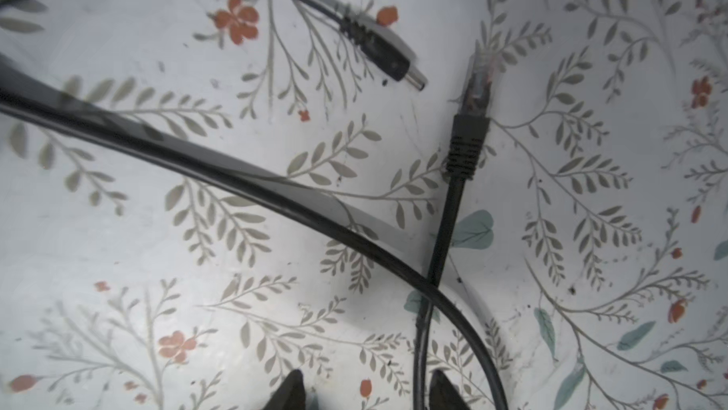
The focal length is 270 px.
I'm aiming for the barrel plug: left or right from here?
Answer:
right
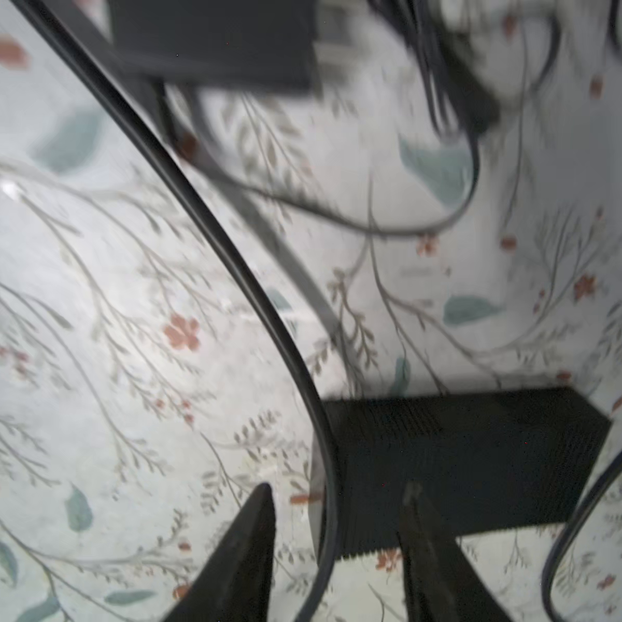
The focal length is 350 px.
I'm aiming for the adapter @ (210, 43): left or right from here?
Answer:
left
